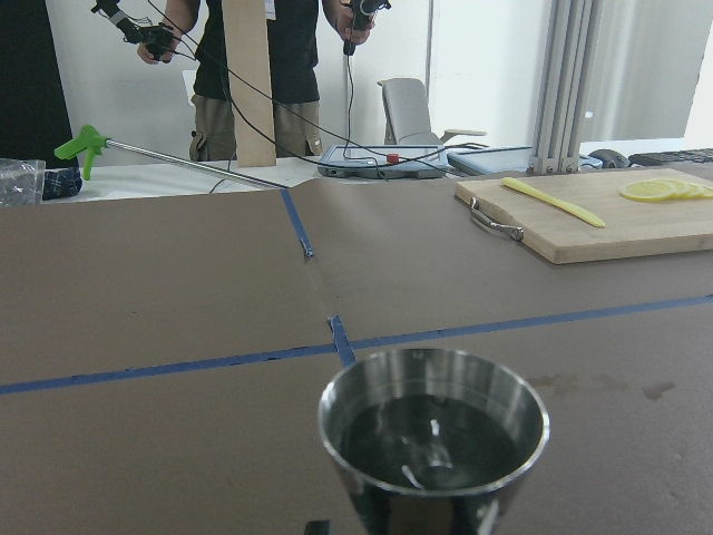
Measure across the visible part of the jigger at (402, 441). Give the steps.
Physical size ≈ 5.2 cm
Edges: (322, 441), (546, 441)
Size in the image = 546 − 322 = 224 px
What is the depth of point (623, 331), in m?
0.364
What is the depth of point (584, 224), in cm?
51.4
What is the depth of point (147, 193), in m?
1.074
